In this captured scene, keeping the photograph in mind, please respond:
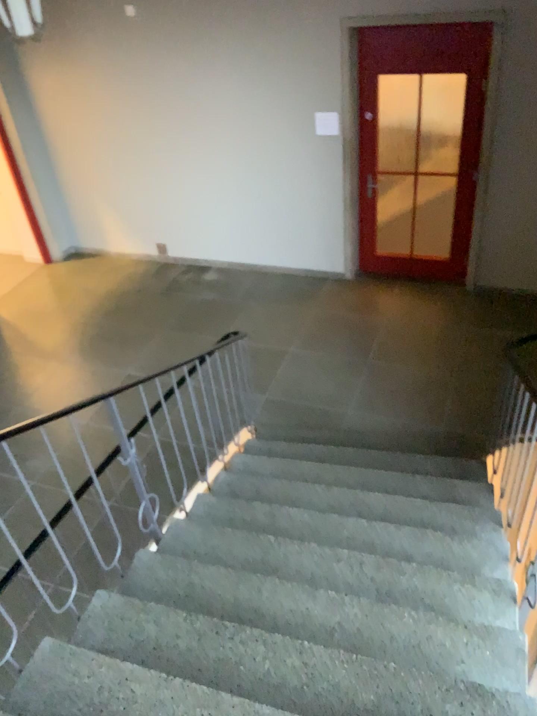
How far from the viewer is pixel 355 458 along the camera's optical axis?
4.02 m

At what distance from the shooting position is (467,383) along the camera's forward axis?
4.85 metres

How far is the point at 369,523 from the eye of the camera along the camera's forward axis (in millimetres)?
3104

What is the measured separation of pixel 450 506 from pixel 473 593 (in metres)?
0.77

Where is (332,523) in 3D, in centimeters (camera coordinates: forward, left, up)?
(310, -34, -89)

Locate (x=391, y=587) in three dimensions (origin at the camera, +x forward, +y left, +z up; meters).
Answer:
(2.56, -0.53, -1.01)

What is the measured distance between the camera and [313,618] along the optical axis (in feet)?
7.61

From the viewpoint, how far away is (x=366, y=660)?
2.10 m

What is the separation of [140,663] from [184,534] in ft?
2.73

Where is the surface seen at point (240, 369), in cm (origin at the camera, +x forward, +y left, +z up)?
(436, 19, -14)

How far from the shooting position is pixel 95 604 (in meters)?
2.28

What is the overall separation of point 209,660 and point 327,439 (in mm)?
2418

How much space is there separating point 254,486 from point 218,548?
0.76 m

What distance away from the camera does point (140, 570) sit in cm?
260

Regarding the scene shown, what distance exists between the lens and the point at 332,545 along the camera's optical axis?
2875 millimetres

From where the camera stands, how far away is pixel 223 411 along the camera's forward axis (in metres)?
4.16

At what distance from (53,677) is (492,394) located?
356 centimetres
